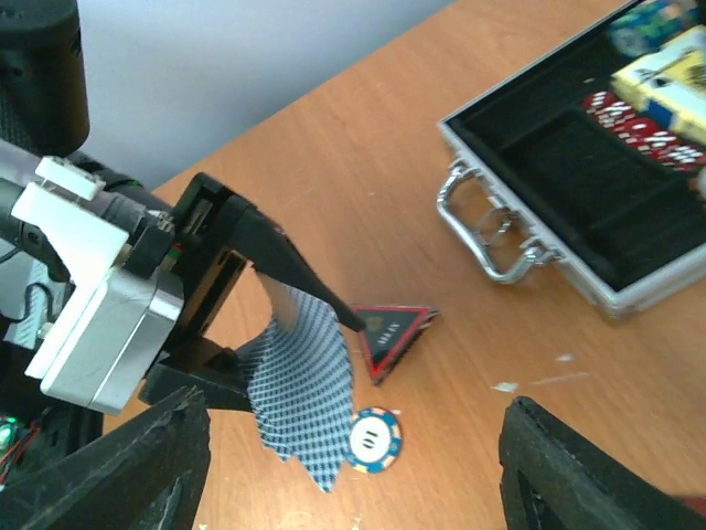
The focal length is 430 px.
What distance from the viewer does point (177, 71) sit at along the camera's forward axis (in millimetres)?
532

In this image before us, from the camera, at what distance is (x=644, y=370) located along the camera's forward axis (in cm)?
23.5

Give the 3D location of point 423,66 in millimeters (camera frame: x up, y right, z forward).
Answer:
(213, 76, 466)

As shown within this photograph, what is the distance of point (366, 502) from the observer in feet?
0.846

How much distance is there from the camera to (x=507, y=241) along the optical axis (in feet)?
1.022

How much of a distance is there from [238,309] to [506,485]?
0.328 metres

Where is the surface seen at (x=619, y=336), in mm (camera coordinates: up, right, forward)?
(-43, 155, 249)

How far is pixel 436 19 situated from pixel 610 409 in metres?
0.459

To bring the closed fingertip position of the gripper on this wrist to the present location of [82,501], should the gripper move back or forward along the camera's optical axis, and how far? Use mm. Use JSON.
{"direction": "back", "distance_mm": 43}

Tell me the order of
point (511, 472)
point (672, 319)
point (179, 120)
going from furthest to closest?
point (179, 120) > point (672, 319) > point (511, 472)

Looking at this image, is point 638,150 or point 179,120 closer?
point 638,150

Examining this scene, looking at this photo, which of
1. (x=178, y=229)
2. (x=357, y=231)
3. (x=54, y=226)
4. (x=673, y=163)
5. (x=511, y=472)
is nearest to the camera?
(x=511, y=472)

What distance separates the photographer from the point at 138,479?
0.066m

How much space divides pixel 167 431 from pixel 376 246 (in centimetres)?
29.4

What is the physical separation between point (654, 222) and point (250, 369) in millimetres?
255

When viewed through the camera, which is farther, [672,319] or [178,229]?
[672,319]

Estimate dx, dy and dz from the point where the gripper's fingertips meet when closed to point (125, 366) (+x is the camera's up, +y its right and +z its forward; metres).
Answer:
(0.002, -0.070, 0.033)

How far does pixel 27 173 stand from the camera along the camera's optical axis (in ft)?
0.400

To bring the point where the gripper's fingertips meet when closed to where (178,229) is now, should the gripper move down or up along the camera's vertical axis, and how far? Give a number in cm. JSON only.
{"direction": "up", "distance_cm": 4.7}

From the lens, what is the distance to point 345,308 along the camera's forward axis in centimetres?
20.7

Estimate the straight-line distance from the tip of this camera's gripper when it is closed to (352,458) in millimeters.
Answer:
200

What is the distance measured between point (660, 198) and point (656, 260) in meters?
0.046

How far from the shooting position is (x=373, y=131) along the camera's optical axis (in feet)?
1.449

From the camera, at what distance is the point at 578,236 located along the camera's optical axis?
0.829 feet

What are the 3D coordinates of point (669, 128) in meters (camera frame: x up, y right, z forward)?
(0.089, 0.210, 0.283)

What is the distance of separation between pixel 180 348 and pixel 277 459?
0.438 ft

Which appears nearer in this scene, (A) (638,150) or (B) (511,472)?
(B) (511,472)
